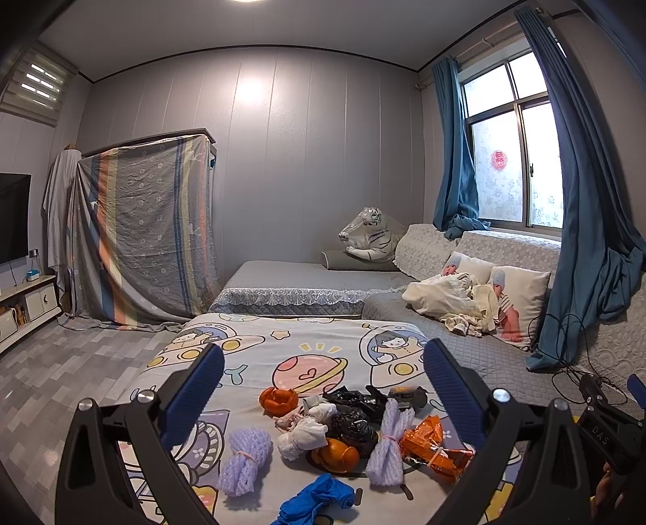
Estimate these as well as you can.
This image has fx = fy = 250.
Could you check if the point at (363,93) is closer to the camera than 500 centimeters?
yes

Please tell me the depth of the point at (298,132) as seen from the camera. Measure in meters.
about 2.218 meters

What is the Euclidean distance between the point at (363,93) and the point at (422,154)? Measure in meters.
about 0.989 meters

